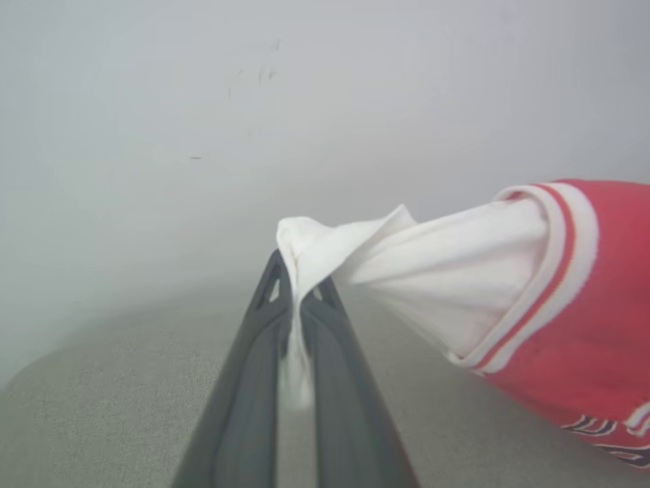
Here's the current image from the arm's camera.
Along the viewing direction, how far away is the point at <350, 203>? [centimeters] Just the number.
52.2
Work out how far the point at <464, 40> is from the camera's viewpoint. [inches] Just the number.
15.6
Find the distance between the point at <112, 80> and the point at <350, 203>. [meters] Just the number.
0.354
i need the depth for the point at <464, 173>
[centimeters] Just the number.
51.9
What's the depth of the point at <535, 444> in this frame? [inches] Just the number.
11.8
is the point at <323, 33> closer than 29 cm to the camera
No.
